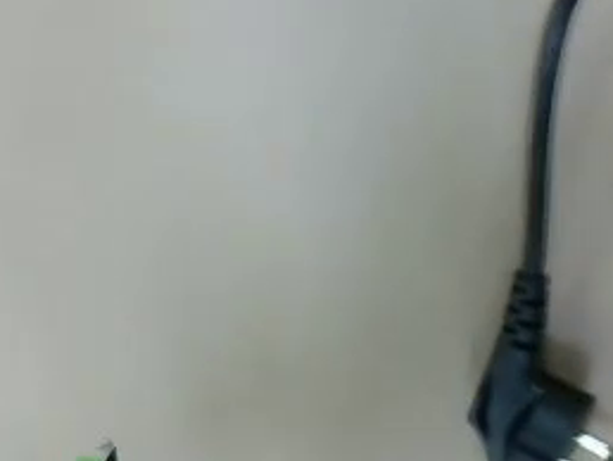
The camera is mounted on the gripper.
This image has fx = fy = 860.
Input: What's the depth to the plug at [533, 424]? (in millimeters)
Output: About 249 mm from the camera.
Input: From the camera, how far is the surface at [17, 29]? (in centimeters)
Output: That's 29 cm.
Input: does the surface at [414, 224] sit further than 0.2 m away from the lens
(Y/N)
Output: Y.
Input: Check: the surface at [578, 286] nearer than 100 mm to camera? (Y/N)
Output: N.
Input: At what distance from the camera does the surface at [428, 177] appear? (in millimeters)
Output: Close to 272 mm.
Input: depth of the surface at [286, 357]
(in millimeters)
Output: It's about 285 mm away.
